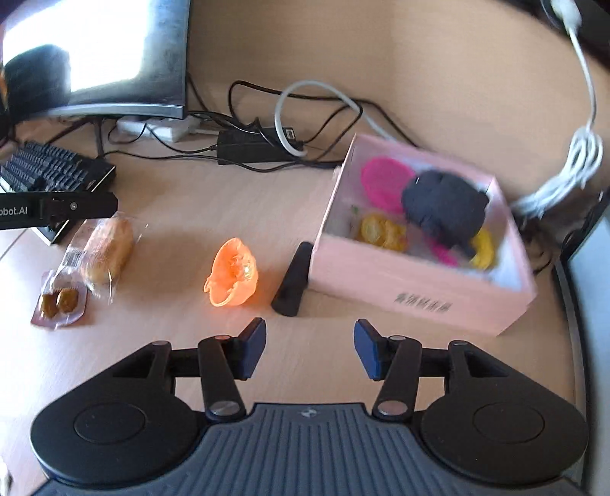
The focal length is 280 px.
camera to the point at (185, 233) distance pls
That's 27.8 cm.
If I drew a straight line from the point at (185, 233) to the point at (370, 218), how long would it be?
I'd say 18.7 cm.
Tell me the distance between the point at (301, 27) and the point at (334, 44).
About 5.0 cm apart.
